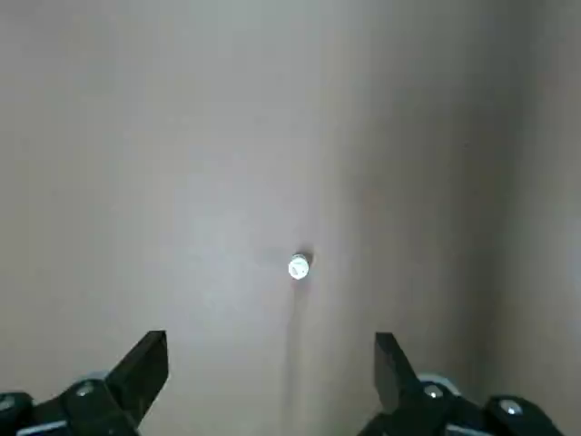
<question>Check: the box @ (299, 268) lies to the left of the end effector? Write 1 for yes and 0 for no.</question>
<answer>0</answer>
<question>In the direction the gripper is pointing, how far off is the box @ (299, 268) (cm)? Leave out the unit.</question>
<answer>41.7</answer>
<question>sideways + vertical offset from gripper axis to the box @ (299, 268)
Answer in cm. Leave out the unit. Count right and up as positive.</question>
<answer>[1.3, -7.7]</answer>
